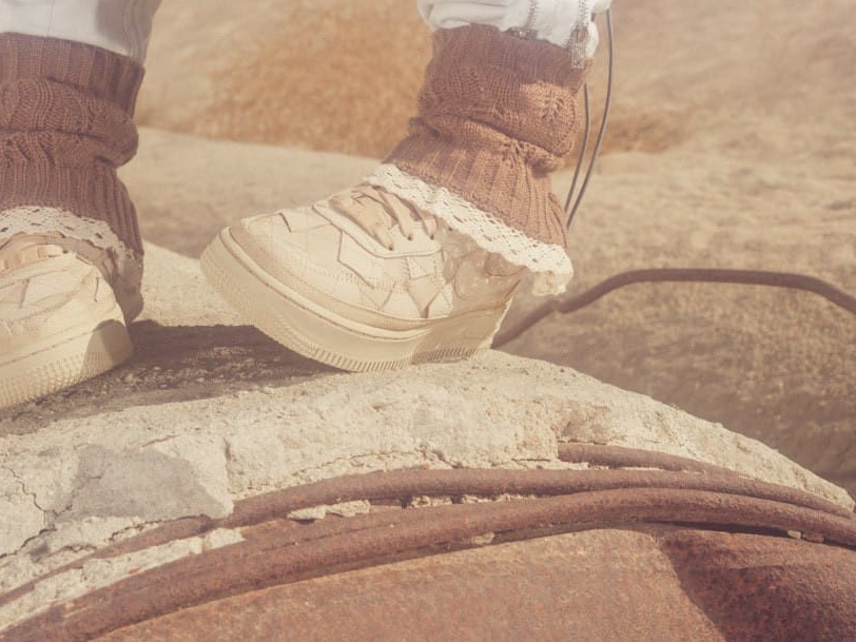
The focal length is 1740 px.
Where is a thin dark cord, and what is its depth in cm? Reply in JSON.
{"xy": [603, 123], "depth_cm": 154.5}
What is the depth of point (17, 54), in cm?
142.9
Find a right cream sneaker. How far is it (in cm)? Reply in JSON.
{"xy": [362, 280], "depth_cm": 132.0}
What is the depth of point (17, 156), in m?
1.41
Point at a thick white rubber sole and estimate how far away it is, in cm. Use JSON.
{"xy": [333, 326], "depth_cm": 131.4}
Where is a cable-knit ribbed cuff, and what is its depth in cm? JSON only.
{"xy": [495, 127], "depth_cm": 135.8}
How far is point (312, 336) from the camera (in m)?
1.31
